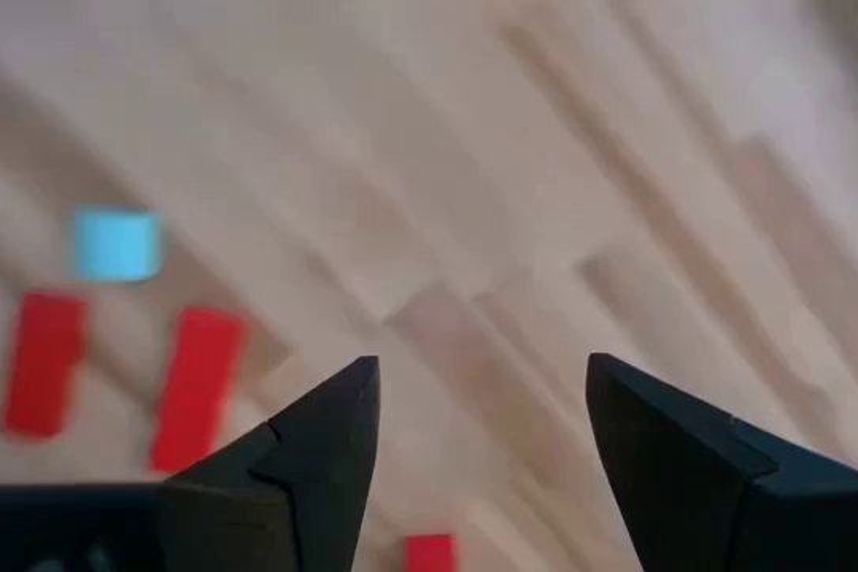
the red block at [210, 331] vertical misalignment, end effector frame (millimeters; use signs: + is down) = 57
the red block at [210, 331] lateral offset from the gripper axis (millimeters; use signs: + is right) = -128
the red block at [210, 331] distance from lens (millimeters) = 262
